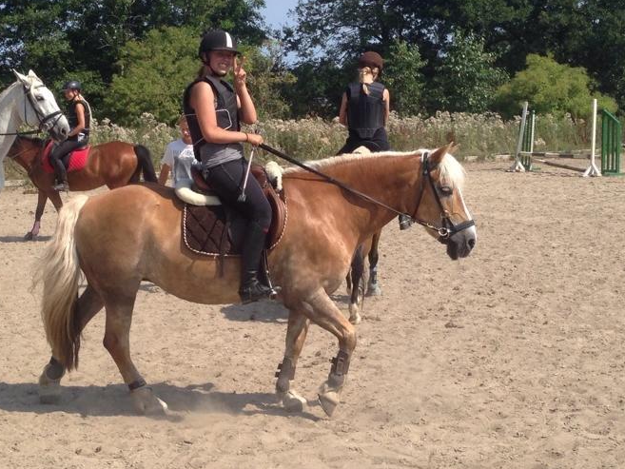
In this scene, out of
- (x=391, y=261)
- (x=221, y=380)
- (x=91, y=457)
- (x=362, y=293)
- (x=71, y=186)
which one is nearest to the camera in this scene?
(x=91, y=457)

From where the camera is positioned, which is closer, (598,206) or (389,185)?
(389,185)

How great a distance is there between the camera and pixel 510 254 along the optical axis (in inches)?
451

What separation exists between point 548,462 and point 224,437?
6.53 feet

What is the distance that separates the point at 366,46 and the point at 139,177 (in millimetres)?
35447

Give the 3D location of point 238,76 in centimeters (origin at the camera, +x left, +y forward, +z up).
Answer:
(55, 680, 117)

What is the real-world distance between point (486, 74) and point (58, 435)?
3741cm

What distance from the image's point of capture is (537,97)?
3350 cm

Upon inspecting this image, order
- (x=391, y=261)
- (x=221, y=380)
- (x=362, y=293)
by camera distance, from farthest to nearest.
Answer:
(x=391, y=261) → (x=362, y=293) → (x=221, y=380)

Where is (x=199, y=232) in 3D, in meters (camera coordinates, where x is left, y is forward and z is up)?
(0.74, 5.99, 0.01)

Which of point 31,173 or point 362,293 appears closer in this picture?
point 362,293

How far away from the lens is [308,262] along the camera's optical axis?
6.05 meters

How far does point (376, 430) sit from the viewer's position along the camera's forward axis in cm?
584

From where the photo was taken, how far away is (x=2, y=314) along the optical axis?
9.28 meters

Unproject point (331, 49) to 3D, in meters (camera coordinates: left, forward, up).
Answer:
(-0.99, 47.64, 9.62)

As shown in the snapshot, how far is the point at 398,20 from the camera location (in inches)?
1835

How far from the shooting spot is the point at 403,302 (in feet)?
30.7

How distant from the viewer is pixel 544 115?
31.7m

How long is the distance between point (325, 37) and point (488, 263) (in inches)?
1504

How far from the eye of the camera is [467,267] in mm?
10871

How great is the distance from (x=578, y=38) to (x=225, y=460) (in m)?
43.0

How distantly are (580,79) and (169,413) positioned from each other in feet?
104
